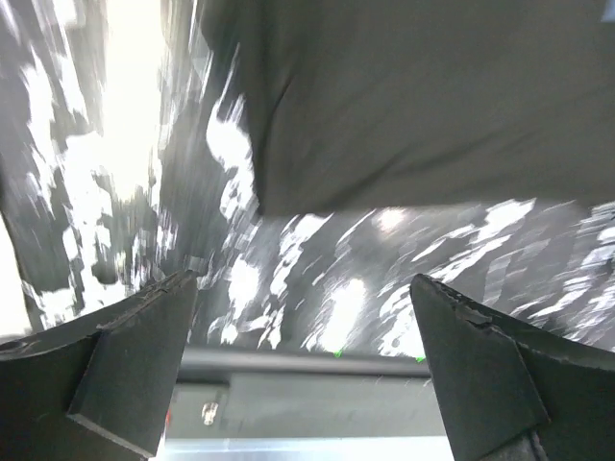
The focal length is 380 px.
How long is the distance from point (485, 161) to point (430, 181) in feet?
0.137

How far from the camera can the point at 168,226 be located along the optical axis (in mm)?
253

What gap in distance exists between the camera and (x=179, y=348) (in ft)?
0.426

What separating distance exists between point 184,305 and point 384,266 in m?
0.207

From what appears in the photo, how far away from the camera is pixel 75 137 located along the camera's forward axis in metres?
0.211

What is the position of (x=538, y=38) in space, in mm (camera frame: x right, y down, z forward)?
(139, -118, 224)

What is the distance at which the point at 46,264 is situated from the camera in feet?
0.829

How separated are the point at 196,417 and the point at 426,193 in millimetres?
301

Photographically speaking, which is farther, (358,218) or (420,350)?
(420,350)

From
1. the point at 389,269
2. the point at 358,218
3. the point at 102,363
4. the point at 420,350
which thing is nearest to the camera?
the point at 102,363

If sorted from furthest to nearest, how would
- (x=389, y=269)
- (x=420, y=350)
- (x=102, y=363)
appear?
(x=420, y=350) → (x=389, y=269) → (x=102, y=363)

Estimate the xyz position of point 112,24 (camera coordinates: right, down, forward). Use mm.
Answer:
(-98, -105, 185)

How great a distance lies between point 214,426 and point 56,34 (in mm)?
361

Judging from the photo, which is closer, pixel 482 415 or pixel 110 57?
pixel 482 415

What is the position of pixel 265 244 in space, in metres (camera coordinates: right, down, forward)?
(-0.032, 0.008, 0.275)

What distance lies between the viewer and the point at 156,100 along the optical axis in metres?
0.207

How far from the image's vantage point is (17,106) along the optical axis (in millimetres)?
197

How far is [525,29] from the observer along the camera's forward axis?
21.9 cm

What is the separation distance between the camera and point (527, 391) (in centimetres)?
6.8

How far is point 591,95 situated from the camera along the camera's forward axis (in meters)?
0.252

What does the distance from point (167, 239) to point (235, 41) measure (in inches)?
5.34

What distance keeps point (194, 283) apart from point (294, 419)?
32.3 centimetres
